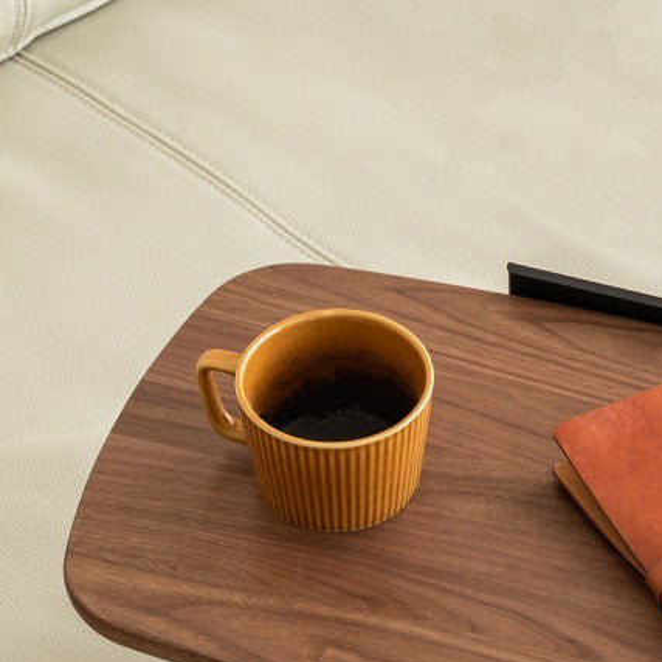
The mustard yellow mug at <329, 416> is approximately 10 cm in width.
In this image, the depth of the mustard yellow mug at <329, 416> is roughly 113 cm.
As the crow flies, the mustard yellow mug at <329, 416> to the wooden side table at <593, 630> is 16 cm.
